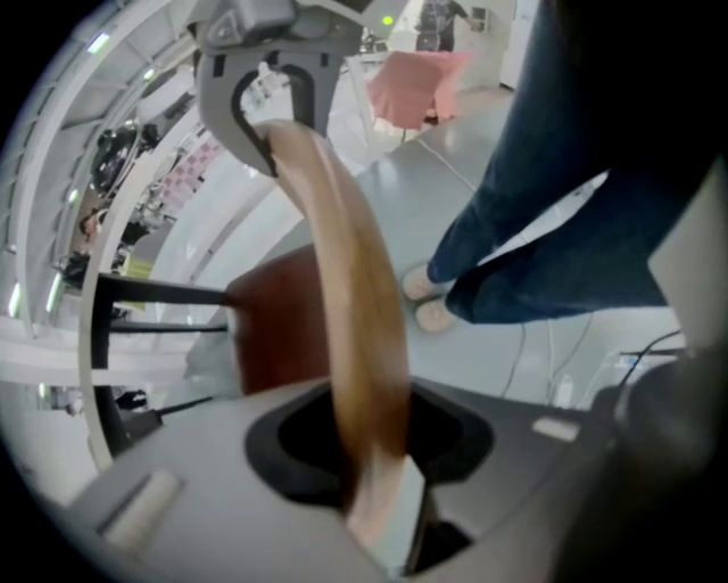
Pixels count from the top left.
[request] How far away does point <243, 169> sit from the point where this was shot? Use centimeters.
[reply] 66.5 centimeters
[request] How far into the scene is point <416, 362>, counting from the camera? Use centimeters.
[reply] 67.4 centimeters
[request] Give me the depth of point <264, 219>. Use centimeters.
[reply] 116.4 centimeters
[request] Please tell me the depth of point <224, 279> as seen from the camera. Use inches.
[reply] 43.9 inches
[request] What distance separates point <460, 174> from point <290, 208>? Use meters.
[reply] 1.153 meters
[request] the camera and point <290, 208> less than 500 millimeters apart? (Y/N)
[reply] N
